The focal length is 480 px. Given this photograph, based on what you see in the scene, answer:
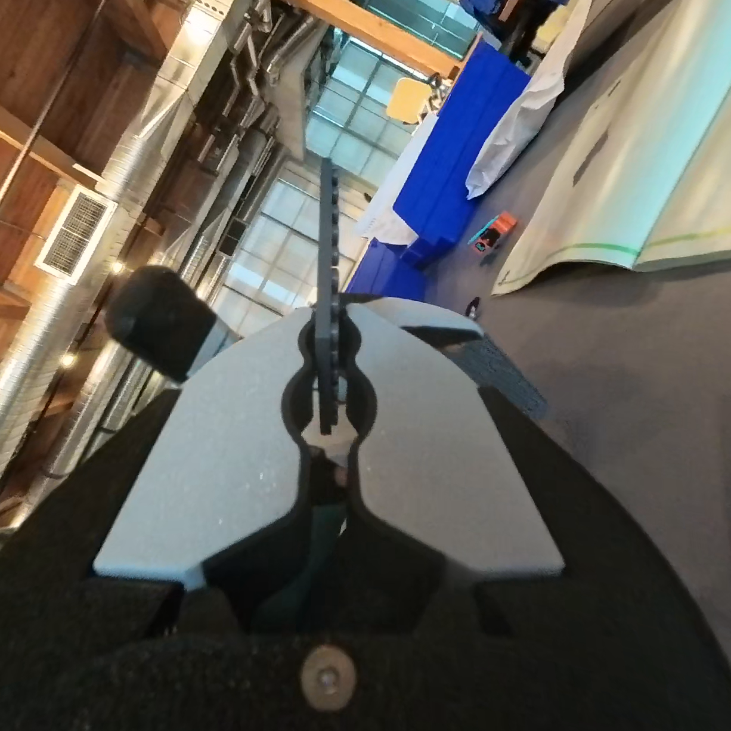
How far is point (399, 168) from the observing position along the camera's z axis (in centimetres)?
84.9

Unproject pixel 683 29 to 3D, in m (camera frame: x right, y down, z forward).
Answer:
(0.159, -0.172, 0.249)

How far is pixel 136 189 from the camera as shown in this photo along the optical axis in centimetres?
357.8

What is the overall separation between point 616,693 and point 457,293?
0.482 metres

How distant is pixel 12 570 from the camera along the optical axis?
62 millimetres

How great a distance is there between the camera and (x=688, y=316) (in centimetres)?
18.1

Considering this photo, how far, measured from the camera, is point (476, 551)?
0.069 m

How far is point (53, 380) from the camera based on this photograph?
13.611 feet

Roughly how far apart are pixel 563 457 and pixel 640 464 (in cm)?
10.3

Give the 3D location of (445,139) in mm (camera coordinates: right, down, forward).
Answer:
(104, -312, 648)

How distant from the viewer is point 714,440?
14.7 centimetres

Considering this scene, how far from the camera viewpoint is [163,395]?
0.091 metres

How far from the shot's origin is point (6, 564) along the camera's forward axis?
62mm

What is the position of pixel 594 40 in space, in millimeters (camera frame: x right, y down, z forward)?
(235, -343, 504)
